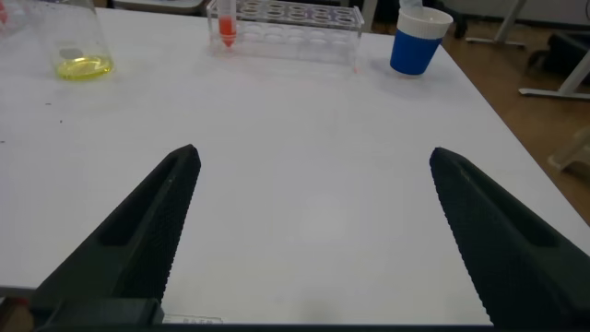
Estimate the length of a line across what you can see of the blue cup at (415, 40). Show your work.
Physical span ≈ 6.5 cm
Endpoints: (395, 37), (439, 45)
Span in the image = √((439 - 395)² + (45 - 37)²) = 45 px
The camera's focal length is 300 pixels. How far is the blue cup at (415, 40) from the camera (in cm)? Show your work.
Depth = focal length · physical span / span in the image = 300 · 6.5 / 45 = 43.3 cm
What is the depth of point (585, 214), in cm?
126.7
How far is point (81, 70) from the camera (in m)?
0.398
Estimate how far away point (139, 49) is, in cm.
48.5
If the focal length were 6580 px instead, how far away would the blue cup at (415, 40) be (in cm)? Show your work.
Depth = focal length · physical span / span in the image = 6580 · 6.5 / 45 = 950.4 cm
